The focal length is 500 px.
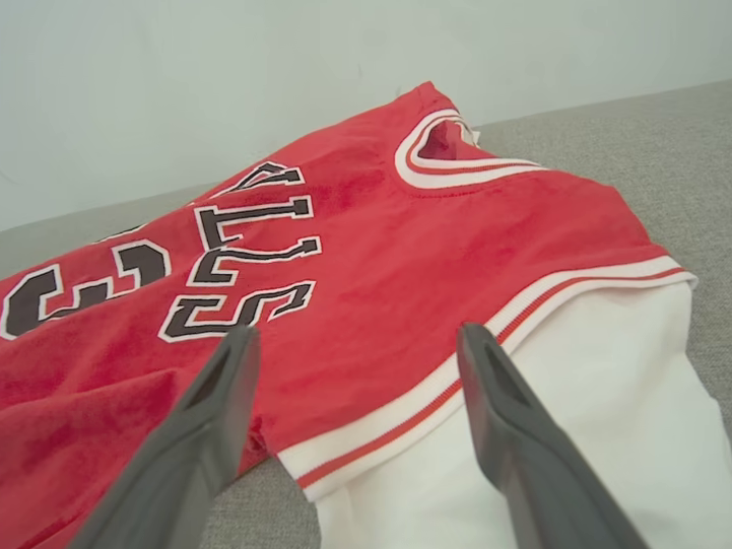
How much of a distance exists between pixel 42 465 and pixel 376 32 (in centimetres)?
51.8

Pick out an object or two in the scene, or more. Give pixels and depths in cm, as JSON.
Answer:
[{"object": "white sleeve", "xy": [639, 453], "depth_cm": 13.7}]

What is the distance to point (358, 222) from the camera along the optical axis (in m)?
0.27

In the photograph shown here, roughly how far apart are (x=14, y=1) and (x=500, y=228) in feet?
2.27

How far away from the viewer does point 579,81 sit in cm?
54.0

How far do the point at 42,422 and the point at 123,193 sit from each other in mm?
603

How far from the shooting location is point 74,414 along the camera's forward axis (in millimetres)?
188

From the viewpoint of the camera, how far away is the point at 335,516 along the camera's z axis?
0.14 meters

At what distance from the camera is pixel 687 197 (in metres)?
0.24

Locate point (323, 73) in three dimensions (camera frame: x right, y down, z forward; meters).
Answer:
(-0.047, -0.228, 0.591)

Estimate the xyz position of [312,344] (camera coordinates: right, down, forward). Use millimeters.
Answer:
(-22, 29, 202)

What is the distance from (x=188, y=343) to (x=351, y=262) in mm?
84

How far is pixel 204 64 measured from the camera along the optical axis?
2.011 ft

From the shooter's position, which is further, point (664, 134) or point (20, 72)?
point (20, 72)

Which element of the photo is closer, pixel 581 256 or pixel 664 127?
pixel 581 256

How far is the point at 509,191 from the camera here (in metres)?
0.23

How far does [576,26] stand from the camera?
1.693ft

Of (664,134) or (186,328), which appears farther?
(664,134)
